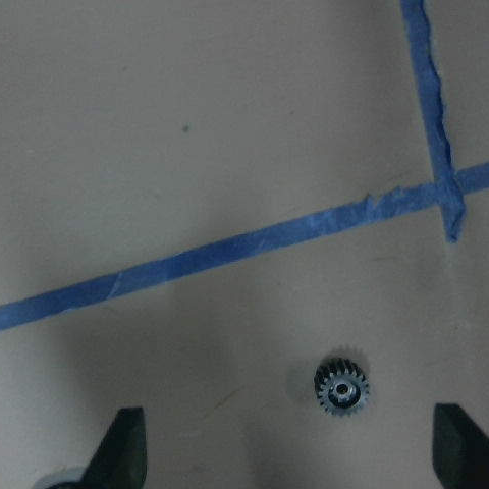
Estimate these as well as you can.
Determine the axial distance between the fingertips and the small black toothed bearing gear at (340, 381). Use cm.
4 centimetres
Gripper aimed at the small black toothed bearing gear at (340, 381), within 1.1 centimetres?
No
